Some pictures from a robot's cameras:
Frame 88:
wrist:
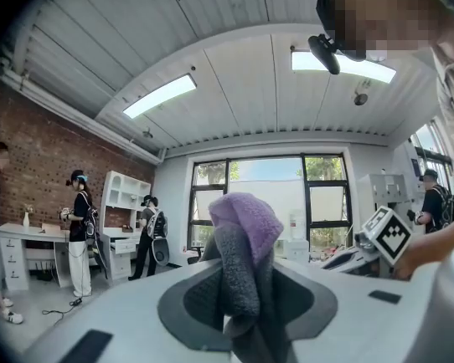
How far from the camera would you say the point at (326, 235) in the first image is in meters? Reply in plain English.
About 1.90 m from the camera.
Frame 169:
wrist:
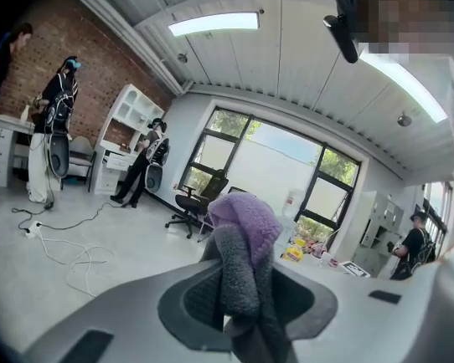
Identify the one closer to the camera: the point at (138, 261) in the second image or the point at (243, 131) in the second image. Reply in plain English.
The point at (138, 261) in the second image.
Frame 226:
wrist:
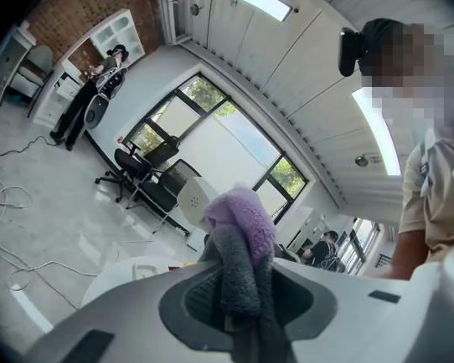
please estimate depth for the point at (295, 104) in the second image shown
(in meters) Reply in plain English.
Looks like 2.12 m.
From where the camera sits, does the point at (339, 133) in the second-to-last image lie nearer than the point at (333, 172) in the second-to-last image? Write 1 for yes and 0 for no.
1
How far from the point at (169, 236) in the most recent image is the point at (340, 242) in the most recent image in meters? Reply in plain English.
The distance is about 4.26 m.
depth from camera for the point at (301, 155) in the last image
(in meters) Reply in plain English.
Around 2.46 m.
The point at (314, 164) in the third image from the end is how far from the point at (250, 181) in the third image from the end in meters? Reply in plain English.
approx 1.48 m
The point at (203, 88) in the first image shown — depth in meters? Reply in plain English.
It's 1.66 m away.
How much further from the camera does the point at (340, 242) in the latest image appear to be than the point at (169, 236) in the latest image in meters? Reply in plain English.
0.77 m, approximately.
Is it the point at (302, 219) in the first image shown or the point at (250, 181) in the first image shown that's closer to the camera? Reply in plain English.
That would be the point at (302, 219) in the first image shown.
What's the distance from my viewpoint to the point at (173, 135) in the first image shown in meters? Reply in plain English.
About 2.87 m.
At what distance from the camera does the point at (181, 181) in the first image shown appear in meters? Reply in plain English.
That's 3.13 m.
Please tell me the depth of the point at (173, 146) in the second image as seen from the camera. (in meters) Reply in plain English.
Estimated at 2.90 m.
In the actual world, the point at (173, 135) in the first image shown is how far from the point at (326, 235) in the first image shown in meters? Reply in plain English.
It's about 3.98 m.
